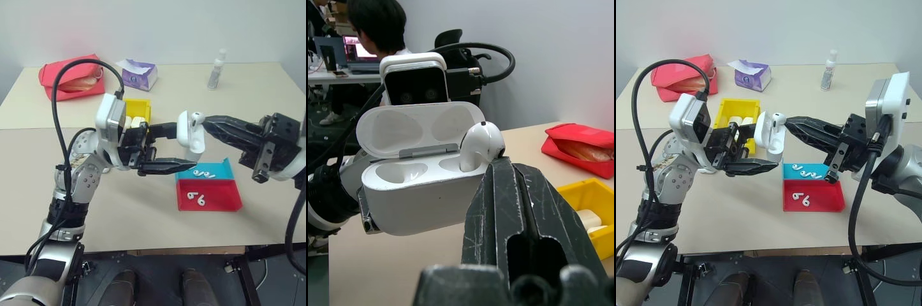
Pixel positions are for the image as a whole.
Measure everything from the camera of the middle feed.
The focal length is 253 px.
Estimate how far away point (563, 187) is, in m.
0.433
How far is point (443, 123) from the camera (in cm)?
16.1
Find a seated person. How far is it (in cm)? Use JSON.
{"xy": [382, 28], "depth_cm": 92.9}
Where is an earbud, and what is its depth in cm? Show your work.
Pixel: (481, 145)
Edge pixels: (470, 128), (486, 161)
Apparent size = √((486 − 470)² + (161 − 128)²) = 37 px
True size ≈ 1.5 cm
Depth = focal length × true size / apparent size = 253 × 1.5 / 37 = 10.3 cm
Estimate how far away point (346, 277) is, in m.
0.329
